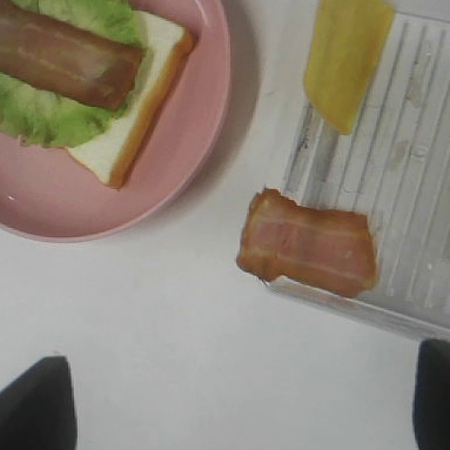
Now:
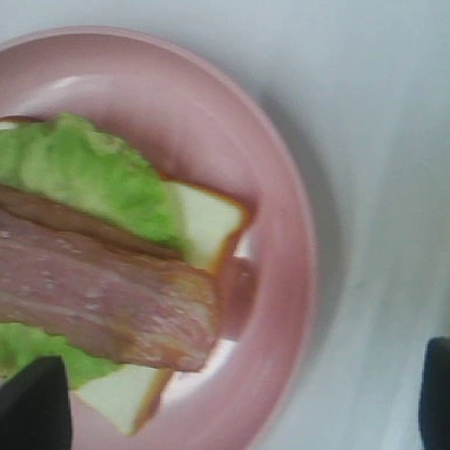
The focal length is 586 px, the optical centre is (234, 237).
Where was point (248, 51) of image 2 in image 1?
out of view
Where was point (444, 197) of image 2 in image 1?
hidden
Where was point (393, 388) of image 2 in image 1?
[287, 163]
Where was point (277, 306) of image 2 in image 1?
[209, 99]
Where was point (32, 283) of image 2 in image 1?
[42, 74]
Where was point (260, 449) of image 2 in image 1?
[195, 209]
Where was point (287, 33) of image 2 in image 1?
out of view
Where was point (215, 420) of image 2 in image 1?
[164, 184]
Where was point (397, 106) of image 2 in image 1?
out of view
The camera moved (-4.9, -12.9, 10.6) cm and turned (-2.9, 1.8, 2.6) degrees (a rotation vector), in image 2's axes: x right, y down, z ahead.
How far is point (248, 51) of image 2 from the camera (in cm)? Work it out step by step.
Match in image 1: out of view, so can't triangulate
Depth ≈ 25.8 cm
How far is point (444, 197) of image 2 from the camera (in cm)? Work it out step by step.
Match in image 1: hidden, so can't triangulate
Depth ≈ 24.7 cm
